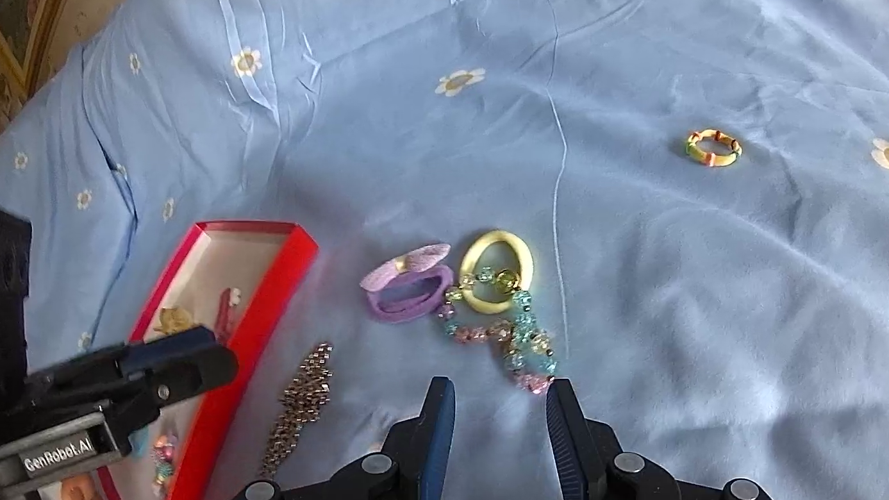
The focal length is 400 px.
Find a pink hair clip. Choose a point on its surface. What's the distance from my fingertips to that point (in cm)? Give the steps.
Where the fingertips would meet: pixel (497, 394), depth ≈ 12.9 cm
Pink hair clip: pixel (420, 259), depth ≈ 19.2 cm
Forward = object depth - fingertip depth = 19.2 - 12.9 = 6.3 cm
Right of the fingertips ≈ -3.8 cm
Down from the fingertips ≈ -4.9 cm
Distance = √(forward² + right² + down²) = √(6.3² + (-3.8)² + (-4.9)²) = 8.8 cm
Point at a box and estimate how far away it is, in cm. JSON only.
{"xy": [234, 274], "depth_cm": 29.4}
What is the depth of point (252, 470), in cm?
17.8
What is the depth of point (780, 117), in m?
0.174
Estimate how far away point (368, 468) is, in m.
0.073
